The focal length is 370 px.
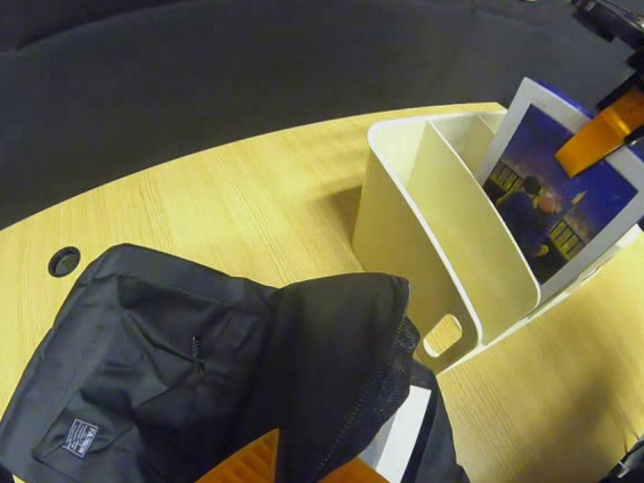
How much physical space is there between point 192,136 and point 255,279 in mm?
284

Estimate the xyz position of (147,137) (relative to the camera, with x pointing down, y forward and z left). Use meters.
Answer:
(-0.185, 0.477, 0.249)

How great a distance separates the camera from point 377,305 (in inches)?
5.89

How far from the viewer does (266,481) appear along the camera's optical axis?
0.298ft

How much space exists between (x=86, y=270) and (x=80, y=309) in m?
0.062

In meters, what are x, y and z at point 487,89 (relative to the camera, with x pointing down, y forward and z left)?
(-0.398, 0.693, -0.371)

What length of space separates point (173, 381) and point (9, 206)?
0.441 m

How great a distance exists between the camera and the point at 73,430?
22.4 cm

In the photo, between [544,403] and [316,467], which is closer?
[316,467]

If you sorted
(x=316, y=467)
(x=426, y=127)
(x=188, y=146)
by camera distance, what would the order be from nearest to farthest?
(x=316, y=467) → (x=426, y=127) → (x=188, y=146)

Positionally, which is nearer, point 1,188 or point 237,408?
point 237,408

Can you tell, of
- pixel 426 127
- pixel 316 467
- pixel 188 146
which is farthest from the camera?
pixel 188 146

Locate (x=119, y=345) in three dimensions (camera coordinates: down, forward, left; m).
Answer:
(0.107, 0.292, 0.191)

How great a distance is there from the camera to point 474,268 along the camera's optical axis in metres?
0.393

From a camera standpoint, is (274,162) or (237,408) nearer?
(237,408)

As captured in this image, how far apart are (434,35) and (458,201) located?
357 mm

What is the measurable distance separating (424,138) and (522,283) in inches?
7.98

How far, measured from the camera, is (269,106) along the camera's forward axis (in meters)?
0.537

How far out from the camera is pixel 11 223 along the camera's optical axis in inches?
17.80

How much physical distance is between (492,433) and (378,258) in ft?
0.890

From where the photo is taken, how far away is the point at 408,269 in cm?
35.3

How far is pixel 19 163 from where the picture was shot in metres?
0.374

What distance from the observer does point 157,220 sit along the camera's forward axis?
485 millimetres
